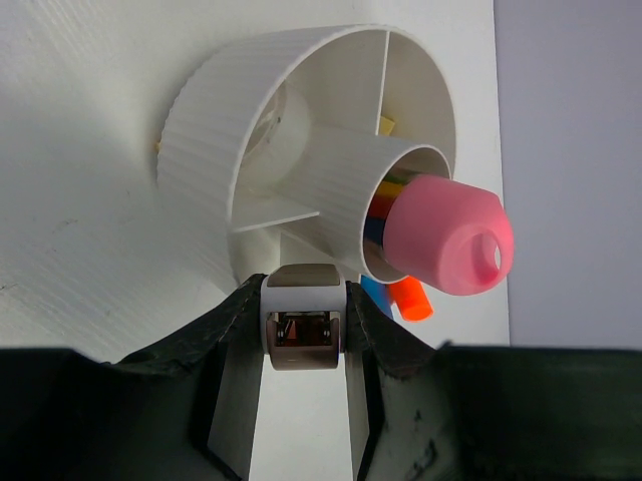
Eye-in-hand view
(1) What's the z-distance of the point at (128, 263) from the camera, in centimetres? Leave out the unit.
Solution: 21.5
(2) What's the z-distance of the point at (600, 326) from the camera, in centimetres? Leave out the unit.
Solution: 56.6
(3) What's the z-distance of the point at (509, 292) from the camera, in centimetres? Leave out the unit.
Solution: 65.7
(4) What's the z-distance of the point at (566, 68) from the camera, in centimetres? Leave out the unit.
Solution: 35.7
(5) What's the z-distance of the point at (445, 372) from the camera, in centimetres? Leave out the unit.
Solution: 3.7
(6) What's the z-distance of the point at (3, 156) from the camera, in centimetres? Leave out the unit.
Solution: 16.4
